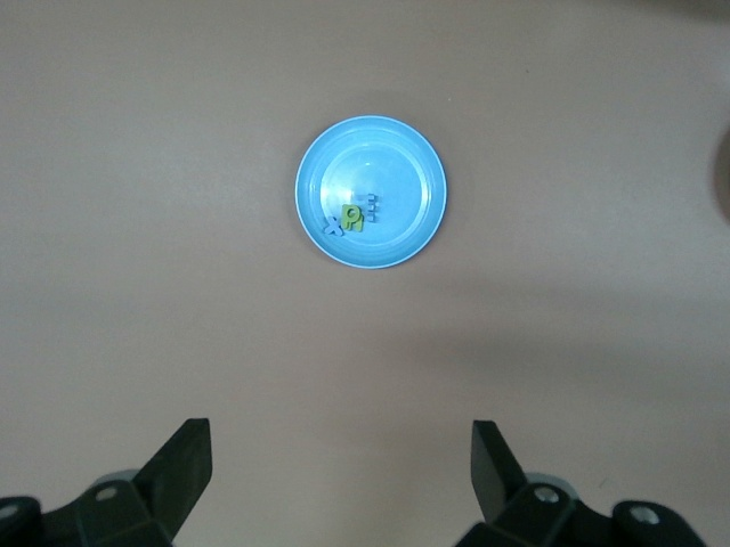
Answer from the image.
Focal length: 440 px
How wide should I open the fingers to get around the blue plate at (399, 171)? Answer in cm.
Answer:
20.2 cm
How far away from the viewer does the blue plate at (399, 171) sit? Answer in cm.
Answer:
59.5 cm
